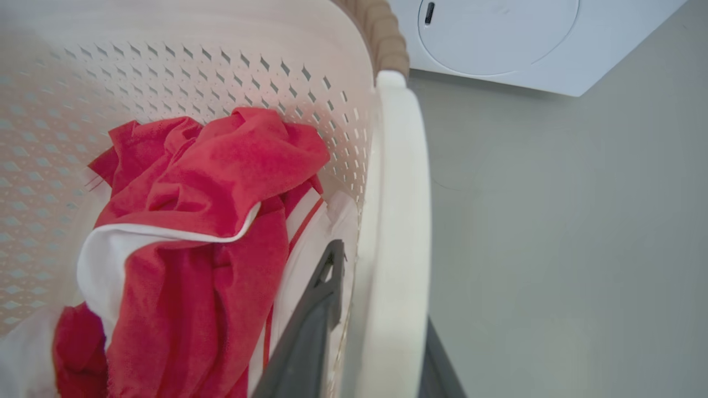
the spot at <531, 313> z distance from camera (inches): 8
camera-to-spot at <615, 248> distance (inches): 9
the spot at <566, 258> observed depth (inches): 9
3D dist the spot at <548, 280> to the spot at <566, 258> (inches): 1
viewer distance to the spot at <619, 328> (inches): 8
